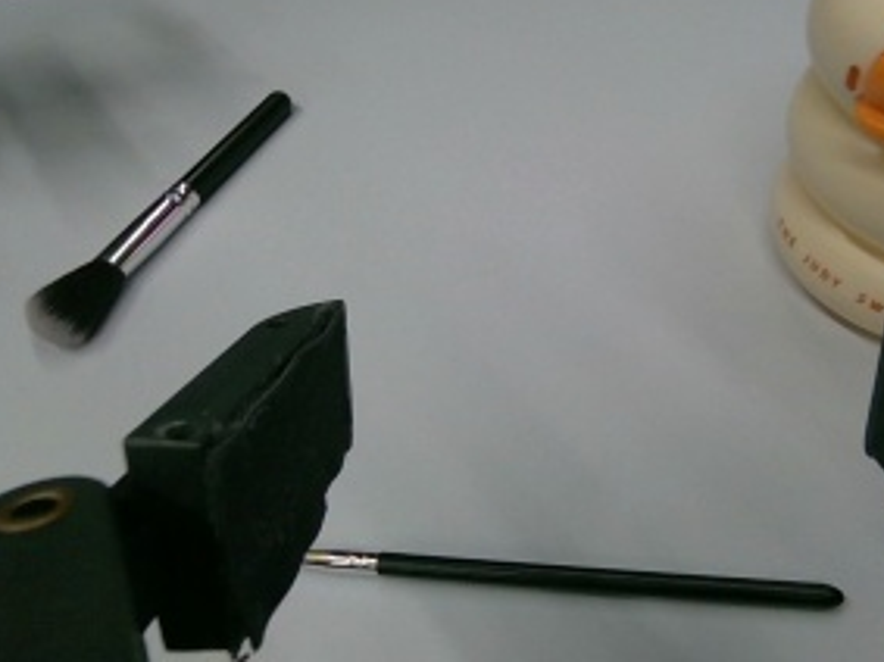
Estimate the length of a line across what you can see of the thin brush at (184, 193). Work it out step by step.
Real span: about 14.8 cm
Edge pixels: (42, 336), (283, 95)
Span in the image = sqrt((283 - 42)^2 + (336 - 95)^2) = 341 px
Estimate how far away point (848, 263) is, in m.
0.197
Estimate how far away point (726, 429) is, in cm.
19.6
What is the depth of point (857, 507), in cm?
17.7
